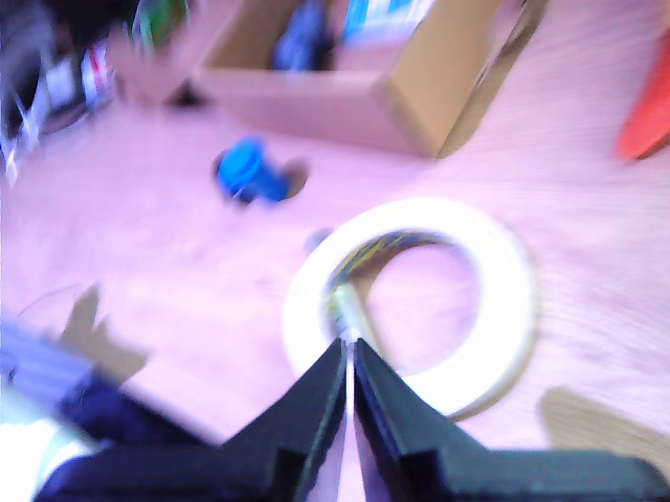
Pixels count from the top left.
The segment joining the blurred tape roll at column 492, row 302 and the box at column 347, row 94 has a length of 13.1 cm.
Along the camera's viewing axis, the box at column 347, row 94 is 25.4 cm out.
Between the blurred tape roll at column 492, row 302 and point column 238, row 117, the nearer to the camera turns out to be the blurred tape roll at column 492, row 302.
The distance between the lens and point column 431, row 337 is 23.6 cm.
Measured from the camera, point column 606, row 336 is 19.5 cm away.
